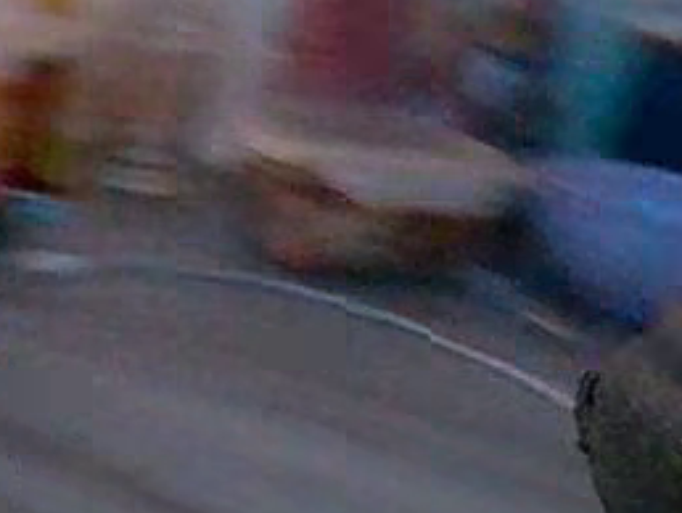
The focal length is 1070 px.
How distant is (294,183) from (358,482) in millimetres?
219

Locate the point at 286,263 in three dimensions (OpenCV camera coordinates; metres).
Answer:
(-0.028, 0.003, 0.524)

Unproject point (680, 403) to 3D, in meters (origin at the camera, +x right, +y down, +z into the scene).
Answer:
(0.026, 0.011, 0.087)

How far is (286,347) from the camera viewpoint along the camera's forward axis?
423 millimetres

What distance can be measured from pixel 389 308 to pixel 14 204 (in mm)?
198

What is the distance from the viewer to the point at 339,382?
15.78 inches

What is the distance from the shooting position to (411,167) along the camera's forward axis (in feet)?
1.638

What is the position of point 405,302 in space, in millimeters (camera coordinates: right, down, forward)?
(28, 21, 495)

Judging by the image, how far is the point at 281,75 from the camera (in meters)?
0.578

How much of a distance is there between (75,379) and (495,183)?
23.4cm

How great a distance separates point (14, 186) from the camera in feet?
1.819

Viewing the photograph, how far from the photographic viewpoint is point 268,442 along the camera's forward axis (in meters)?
0.344

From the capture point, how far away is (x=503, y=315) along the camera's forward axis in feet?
1.634

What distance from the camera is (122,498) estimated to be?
29.6 cm

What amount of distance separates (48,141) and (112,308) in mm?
167

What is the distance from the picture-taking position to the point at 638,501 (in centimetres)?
9.2
